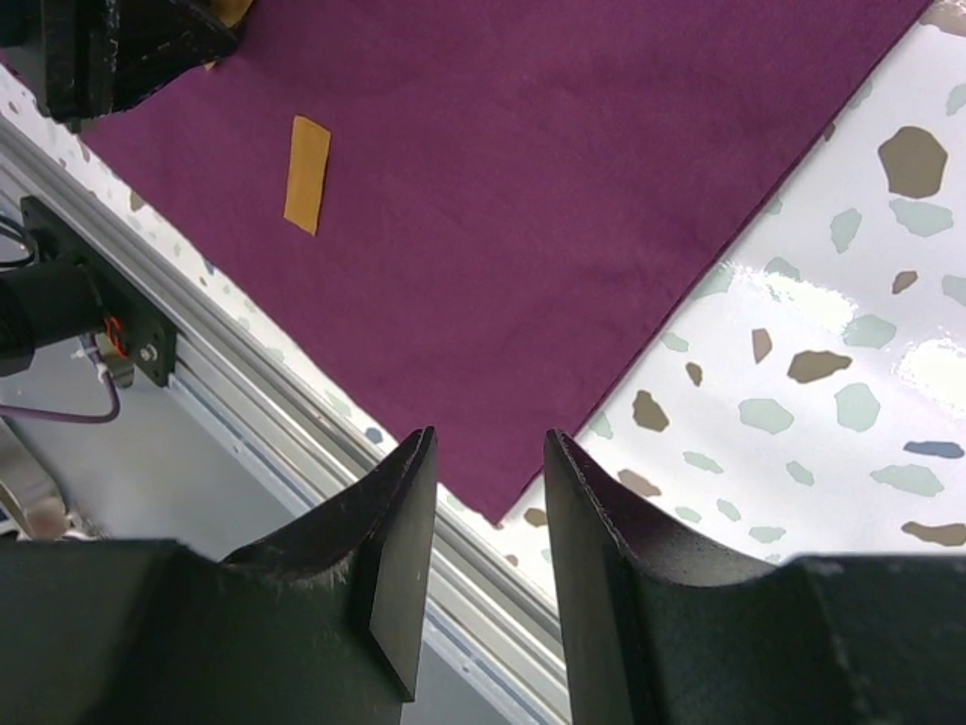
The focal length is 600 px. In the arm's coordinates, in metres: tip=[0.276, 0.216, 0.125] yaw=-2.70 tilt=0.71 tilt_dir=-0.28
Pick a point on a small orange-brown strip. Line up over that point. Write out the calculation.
Small orange-brown strip: at (310, 139)
Where the gripper would land: (643, 320)
Gap right in the image ~ -0.180 m
Gap up in the image ~ 0.062 m
Image right, in the arm's axes = (cos(yaw), sin(yaw)) = (cos(-2.70), sin(-2.70)) = (-0.904, -0.427)
Image up, in the arm's axes = (-sin(yaw), cos(yaw)) = (0.427, -0.904)
Move = gap right * image right + gap up * image up = -0.180 * (-0.904, -0.427) + 0.062 * (0.427, -0.904) = (0.189, 0.021) m
New position = tip + move = (0.276, 0.216) + (0.189, 0.021) = (0.465, 0.237) m
Length of the move = sqrt(0.189**2 + 0.021**2) = 0.190 m
Lined up already (within 0.02 m)? 0.190 >= 0.02, so no
